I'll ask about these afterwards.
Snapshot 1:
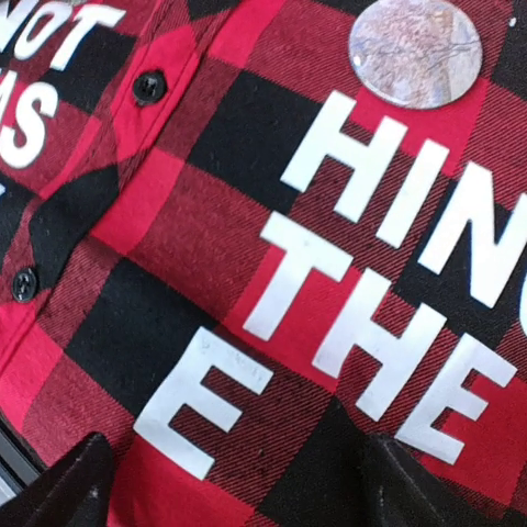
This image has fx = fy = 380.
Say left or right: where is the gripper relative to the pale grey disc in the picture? Left
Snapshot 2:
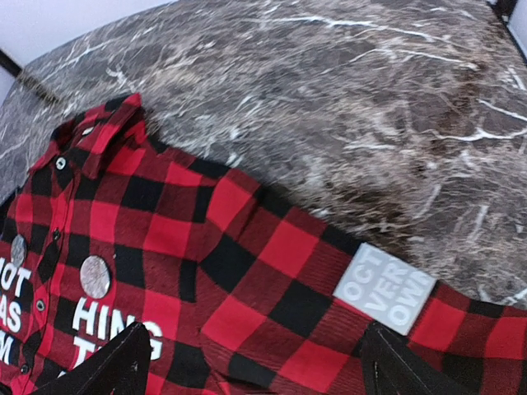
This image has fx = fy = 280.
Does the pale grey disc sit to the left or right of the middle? Left
